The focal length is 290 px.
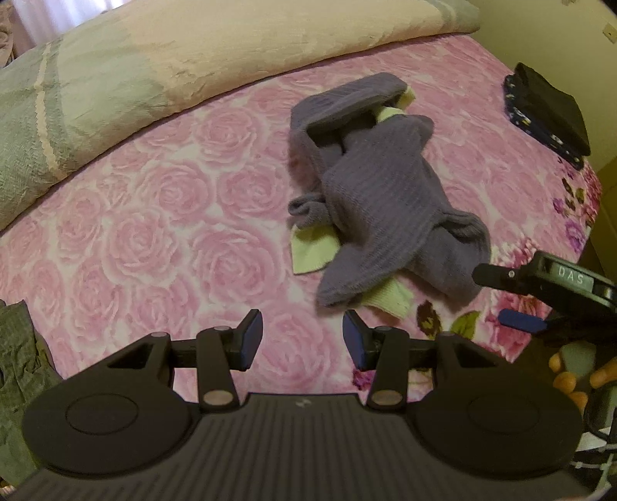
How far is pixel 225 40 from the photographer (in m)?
0.458

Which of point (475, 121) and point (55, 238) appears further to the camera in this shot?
point (475, 121)

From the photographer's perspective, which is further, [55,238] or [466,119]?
[466,119]

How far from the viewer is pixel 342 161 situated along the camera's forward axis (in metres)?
0.372

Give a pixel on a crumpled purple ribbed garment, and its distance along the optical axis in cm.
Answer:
(381,200), 34.0 cm

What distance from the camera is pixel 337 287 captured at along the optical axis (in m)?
0.334

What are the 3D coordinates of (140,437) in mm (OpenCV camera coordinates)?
(-33, 38, 43)

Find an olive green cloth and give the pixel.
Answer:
[19, 370]

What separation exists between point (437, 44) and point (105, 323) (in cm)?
113.2

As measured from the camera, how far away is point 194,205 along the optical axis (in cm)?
43.5

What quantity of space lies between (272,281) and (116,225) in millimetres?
286

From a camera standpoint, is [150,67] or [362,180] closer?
[362,180]

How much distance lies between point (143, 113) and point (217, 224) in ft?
0.925

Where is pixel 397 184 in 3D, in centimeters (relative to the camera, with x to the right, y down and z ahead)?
(12.0, -8.5, 35.1)

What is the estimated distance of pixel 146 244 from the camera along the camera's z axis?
407mm

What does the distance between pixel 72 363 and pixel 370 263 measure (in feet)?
1.565

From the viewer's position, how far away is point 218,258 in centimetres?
40.8

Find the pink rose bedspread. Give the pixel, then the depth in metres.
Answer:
[162, 216], 0.425 metres

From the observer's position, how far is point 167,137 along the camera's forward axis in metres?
0.479

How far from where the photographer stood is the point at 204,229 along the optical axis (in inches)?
16.62
